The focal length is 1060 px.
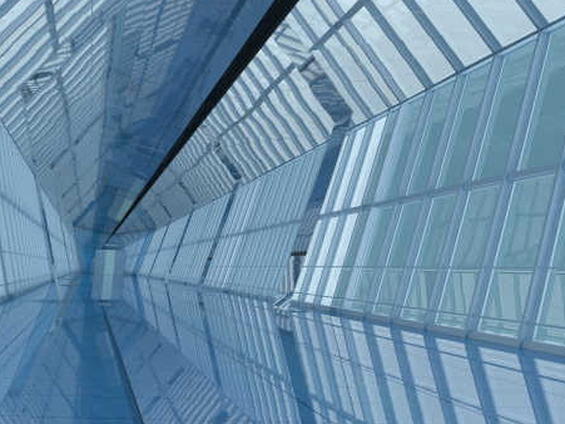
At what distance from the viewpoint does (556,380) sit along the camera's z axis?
9.49 metres

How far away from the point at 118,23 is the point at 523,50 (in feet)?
84.8

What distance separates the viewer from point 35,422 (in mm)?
5731

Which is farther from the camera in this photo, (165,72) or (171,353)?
(165,72)

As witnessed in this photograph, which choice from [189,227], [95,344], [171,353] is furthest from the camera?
[189,227]

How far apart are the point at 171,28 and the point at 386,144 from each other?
28.5 meters

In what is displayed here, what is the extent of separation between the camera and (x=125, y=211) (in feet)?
198

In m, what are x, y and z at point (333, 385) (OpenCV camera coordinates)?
(0.37, 1.16, 8.23)

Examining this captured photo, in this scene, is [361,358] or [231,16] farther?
[231,16]

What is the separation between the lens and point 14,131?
2338cm

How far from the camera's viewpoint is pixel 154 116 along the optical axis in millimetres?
22525

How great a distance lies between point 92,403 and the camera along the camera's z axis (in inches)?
259

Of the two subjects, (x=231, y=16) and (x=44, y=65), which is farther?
(x=44, y=65)

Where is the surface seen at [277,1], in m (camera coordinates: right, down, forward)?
(-0.06, -2.35, 12.13)

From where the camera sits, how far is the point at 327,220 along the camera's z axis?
963 inches

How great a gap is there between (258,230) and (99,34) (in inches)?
999

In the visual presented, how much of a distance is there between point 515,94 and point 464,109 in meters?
2.00

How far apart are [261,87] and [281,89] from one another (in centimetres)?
80

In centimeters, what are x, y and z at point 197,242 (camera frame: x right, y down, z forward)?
(-473, 147, 6224)

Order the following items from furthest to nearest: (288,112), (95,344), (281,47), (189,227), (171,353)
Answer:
(189,227), (288,112), (281,47), (95,344), (171,353)

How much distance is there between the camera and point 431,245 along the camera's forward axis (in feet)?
116

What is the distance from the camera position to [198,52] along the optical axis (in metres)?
15.2

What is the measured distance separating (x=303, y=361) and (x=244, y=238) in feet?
110
